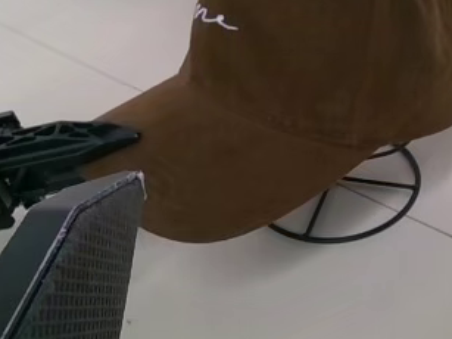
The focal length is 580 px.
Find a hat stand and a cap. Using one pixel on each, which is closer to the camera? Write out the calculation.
Hat stand: at (383, 226), depth ≈ 38.1 cm
Cap: at (334, 37), depth ≈ 29.0 cm
Comparison: 29.0 < 38.1
Answer: cap
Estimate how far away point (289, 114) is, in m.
0.30
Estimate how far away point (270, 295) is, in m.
0.35
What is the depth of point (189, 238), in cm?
28.1
